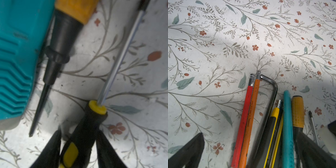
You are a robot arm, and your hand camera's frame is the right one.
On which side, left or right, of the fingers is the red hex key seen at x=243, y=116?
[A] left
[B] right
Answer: A
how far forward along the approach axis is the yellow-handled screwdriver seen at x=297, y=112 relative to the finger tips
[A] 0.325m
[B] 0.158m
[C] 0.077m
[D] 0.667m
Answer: C
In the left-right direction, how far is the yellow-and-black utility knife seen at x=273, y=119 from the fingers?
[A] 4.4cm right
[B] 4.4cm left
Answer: A
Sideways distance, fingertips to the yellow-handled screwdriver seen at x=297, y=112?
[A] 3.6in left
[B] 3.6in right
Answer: B
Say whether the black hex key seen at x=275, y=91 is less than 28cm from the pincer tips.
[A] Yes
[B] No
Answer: A
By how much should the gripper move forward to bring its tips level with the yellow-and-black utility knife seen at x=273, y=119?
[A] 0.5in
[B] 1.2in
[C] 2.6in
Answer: C
